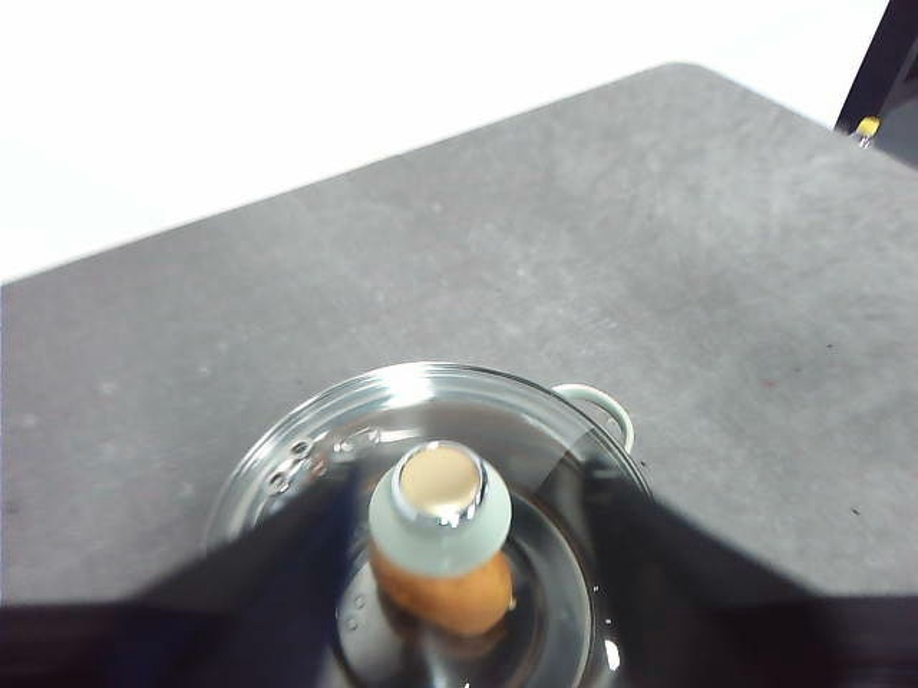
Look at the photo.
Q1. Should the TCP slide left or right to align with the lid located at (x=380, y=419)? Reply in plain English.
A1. Measured against the claw, the lid located at (x=380, y=419) lies left.

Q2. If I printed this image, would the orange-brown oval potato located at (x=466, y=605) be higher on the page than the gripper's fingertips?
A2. No.

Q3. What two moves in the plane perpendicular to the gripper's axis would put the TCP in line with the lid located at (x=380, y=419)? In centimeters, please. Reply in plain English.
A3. The sideways and vertical offset from the gripper's axis to the lid located at (x=380, y=419) is 5.6 cm left and 11.4 cm down.

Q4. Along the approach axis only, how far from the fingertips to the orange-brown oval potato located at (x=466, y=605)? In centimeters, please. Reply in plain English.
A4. In the gripper's forward direction, the gap from the tips to the orange-brown oval potato located at (x=466, y=605) measures 18.4 cm.

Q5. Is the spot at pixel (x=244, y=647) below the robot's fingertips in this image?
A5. Yes.

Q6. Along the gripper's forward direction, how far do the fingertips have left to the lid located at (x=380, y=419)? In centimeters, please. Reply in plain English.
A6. The axial distance from the jaws to the lid located at (x=380, y=419) is 25.0 cm.

